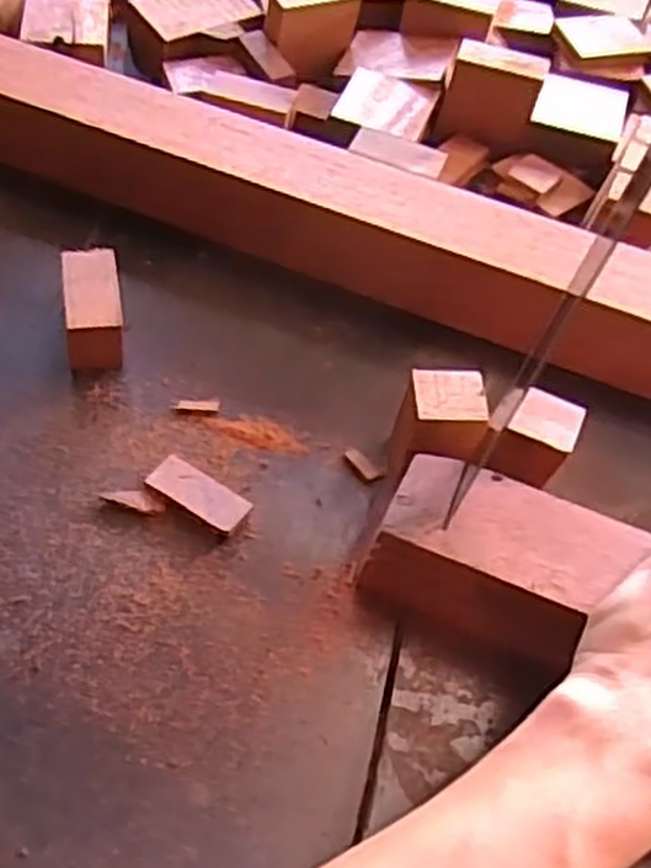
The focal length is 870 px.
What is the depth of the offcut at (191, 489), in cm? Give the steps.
Opposite edges: (156, 466), (243, 521)
Actual size ≈ 4.9 cm
Size in the image = √((243 - 156)² + (521 - 466)²) = 103 px
Depth = focal length · actual size / size in the image = 870 · 4.9 / 103 = 41.4 cm
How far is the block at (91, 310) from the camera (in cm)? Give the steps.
Opposite edges: (88, 249), (97, 372)
Actual size ≈ 6.4 cm
Size in the image = √((97 - 88)² + (372 - 249)²) = 123 px
Depth = focal length · actual size / size in the image = 870 · 6.4 / 123 = 45.3 cm
